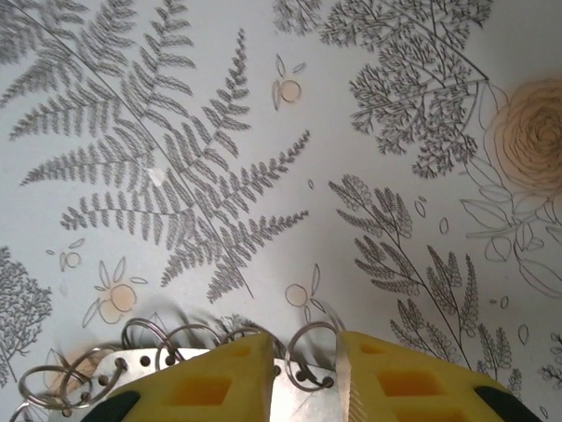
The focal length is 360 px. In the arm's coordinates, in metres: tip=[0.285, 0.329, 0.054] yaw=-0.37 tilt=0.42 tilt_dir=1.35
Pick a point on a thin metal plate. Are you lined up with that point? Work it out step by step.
Thin metal plate: pixel (299, 413)
Spot straight below the gripper: (310, 304)
Gap right in the picture: about -0.005 m
Gap up in the picture: about -0.042 m
Picture right, in the arm's axes = (cos(yaw), sin(yaw)) = (cos(-0.37), sin(-0.37)) = (0.932, -0.362)
Picture up, in the arm's axes = (-sin(yaw), cos(yaw)) = (0.362, 0.932)
Move = gap right * picture right + gap up * picture up = -0.005 * (0.932, -0.362) + (-0.042) * (0.362, 0.932) = (-0.020, -0.037) m
Goal = tip + move = (0.285, 0.329) + (-0.020, -0.037) = (0.265, 0.292) m
Length of the move = sqrt((-0.020)^2 + (-0.037)^2) = 0.042 m
Lined up (within 0.02 m)? 0.042 >= 0.02, so no
